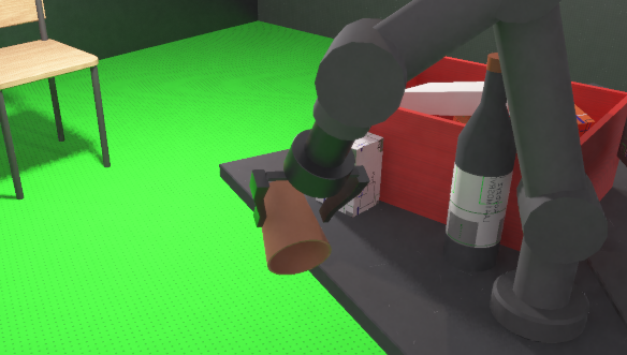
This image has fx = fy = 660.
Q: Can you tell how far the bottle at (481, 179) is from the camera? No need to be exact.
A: 88cm.
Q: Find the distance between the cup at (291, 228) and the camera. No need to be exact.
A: 83cm.
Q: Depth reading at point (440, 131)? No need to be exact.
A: 101cm.
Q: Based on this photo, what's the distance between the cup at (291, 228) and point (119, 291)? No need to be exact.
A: 125cm.
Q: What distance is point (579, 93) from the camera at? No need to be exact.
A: 116cm.
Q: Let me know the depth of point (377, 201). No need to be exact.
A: 111cm.
